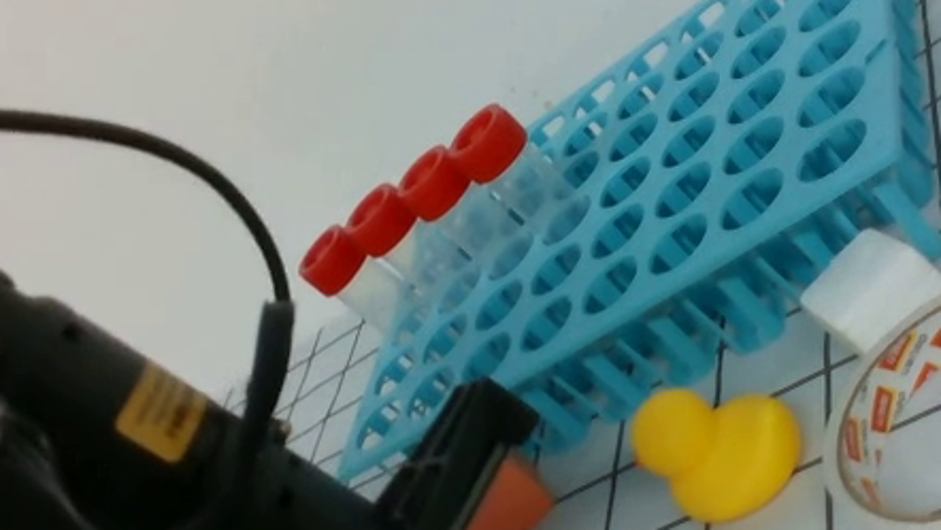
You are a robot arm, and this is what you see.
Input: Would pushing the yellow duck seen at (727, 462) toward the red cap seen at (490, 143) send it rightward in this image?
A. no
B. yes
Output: A
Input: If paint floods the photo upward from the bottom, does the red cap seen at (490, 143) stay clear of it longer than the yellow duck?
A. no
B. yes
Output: B
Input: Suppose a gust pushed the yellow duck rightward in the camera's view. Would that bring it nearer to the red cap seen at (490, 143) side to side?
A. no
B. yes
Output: A
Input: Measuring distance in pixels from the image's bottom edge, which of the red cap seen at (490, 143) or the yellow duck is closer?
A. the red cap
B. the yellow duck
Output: B
